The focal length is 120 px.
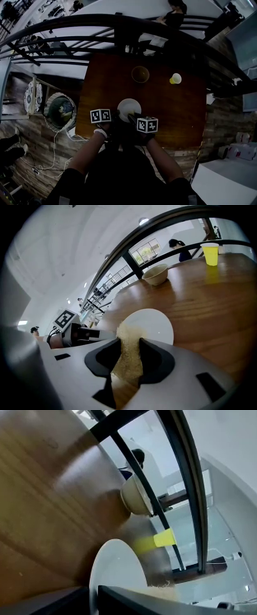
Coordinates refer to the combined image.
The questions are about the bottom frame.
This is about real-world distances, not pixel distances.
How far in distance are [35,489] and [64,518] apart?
1.56 inches

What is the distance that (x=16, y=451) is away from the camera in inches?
3.19

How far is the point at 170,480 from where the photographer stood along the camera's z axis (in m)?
3.436

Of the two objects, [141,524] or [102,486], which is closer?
[102,486]

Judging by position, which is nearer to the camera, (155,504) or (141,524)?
(141,524)

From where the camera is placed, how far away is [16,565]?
53 mm

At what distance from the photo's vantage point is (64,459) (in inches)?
5.86

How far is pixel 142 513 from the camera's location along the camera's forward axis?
0.308 metres

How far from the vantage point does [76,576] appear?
0.096m

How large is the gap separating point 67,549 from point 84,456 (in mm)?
179

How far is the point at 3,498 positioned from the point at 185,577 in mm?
1790

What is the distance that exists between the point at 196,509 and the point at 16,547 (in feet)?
2.522

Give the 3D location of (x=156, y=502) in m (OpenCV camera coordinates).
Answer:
(0.137, -0.049, 0.641)

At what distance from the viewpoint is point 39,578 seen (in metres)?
0.064

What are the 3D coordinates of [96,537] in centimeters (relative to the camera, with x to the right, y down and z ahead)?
(-3.9, 3.1, 14.7)

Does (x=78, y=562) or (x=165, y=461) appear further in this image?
(x=165, y=461)

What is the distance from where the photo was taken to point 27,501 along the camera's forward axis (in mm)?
78
